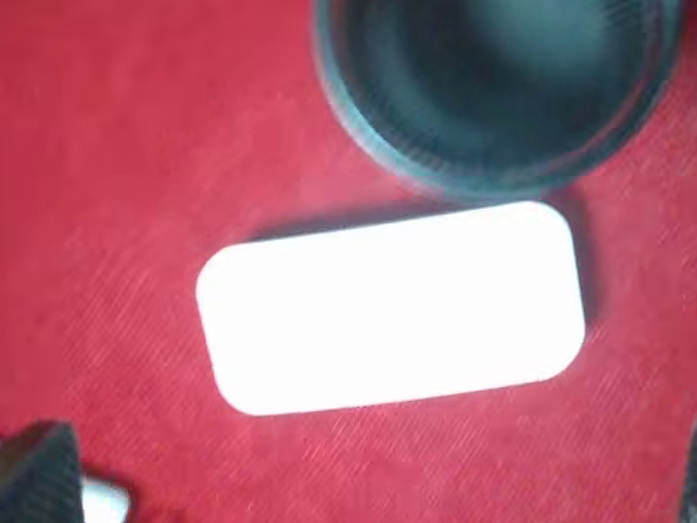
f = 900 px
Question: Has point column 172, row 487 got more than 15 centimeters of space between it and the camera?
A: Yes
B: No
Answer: A: Yes

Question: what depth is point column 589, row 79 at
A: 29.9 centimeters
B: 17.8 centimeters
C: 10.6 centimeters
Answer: A: 29.9 centimeters

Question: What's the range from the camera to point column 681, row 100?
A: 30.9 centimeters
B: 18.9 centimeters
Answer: A: 30.9 centimeters

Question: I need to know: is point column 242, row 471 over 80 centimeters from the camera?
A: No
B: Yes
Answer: A: No

